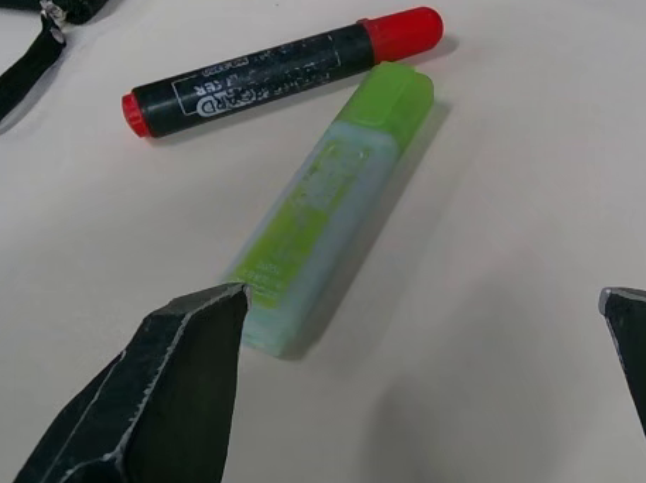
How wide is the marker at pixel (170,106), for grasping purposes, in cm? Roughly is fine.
roughly 2 cm
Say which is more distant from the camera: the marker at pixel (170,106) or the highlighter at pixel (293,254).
the marker
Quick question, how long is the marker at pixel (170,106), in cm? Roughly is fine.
roughly 13 cm
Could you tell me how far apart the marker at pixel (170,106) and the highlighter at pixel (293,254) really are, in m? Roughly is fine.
roughly 0.08 m
